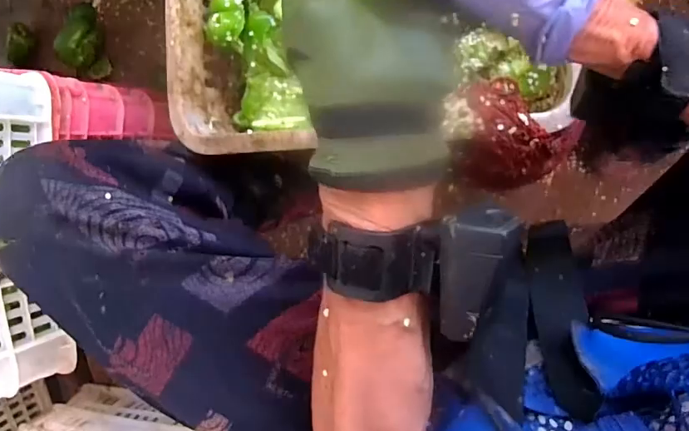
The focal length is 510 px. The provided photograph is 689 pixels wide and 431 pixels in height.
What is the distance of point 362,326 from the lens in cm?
24.9

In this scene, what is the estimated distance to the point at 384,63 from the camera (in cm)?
21.6

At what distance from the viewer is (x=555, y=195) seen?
24.54 inches

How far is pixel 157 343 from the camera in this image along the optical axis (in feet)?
0.963

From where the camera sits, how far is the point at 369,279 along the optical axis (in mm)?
234

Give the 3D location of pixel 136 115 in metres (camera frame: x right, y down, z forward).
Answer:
(-0.295, -0.132, 0.666)

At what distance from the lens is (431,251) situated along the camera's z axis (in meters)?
0.234

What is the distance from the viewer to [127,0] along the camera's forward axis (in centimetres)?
76.2

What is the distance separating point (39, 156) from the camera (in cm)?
29.6

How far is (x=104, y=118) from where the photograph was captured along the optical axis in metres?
0.587
